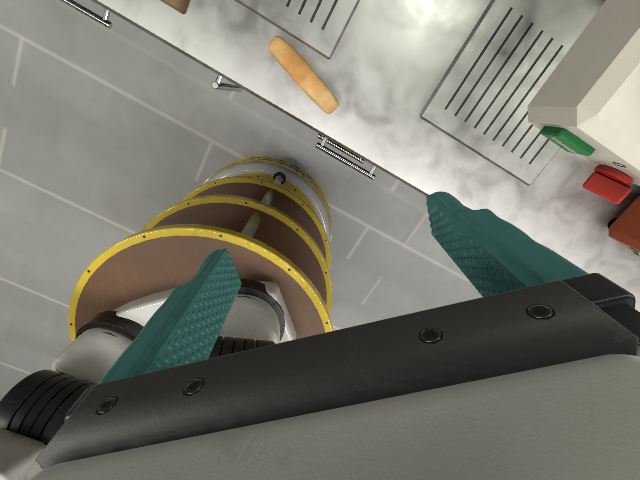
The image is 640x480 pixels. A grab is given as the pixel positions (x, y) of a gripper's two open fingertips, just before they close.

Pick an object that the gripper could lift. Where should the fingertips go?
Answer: [[292, 90], [317, 62]]

